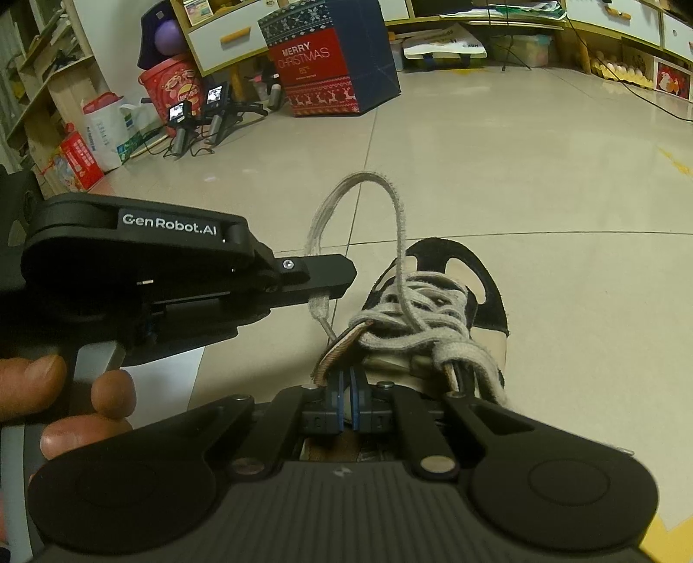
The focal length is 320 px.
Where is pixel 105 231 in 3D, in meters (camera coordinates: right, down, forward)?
(-0.070, -0.018, 0.075)

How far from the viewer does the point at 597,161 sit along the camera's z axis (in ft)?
1.12

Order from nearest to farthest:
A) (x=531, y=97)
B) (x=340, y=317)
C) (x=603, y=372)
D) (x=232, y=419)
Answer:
(x=232, y=419)
(x=603, y=372)
(x=340, y=317)
(x=531, y=97)

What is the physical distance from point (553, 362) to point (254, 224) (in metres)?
0.38

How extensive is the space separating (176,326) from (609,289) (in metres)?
0.33

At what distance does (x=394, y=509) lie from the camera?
0.142ft

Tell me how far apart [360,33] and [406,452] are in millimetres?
747

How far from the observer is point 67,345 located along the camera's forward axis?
0.294ft

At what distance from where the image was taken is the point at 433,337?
0.432 feet

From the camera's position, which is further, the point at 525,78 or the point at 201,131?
the point at 201,131

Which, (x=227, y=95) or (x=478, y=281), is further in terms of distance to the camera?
(x=227, y=95)

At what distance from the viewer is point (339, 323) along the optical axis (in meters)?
0.27

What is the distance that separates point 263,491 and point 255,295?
0.355ft

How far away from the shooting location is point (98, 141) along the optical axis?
112.3 centimetres

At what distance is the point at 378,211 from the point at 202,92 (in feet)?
3.97

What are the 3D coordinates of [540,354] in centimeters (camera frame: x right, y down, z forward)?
(14.7, 4.5, 20.2)

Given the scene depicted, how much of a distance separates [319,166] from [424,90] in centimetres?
44.3

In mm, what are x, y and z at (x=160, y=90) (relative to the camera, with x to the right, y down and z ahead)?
(-757, -847, 985)

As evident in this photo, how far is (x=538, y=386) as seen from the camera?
0.616 ft

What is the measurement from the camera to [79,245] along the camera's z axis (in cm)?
7.1

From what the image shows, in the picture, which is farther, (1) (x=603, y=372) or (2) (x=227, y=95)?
(2) (x=227, y=95)

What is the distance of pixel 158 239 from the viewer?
0.09 m

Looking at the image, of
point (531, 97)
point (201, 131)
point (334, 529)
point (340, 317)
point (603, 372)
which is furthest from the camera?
point (201, 131)
